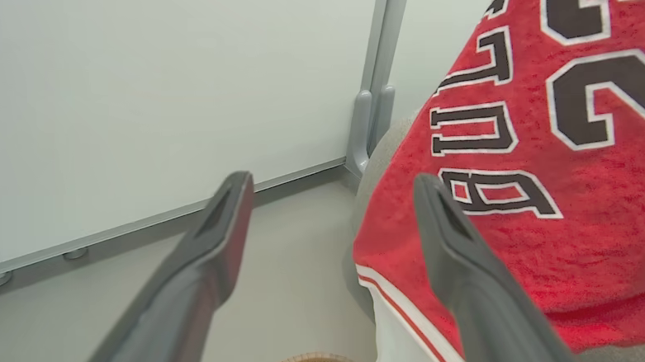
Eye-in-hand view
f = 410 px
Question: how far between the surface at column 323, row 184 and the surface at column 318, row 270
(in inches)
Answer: I'd say 10.1 inches.

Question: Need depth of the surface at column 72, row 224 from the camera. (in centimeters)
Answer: I'd say 60.1 centimeters.

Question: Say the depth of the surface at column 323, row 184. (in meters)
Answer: Estimated at 0.932 meters.

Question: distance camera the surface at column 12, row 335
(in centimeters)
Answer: Somewhere near 56.3 centimeters.

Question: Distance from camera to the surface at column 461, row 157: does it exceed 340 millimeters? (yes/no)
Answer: no

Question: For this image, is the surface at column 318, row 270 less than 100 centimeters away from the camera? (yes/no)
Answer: yes

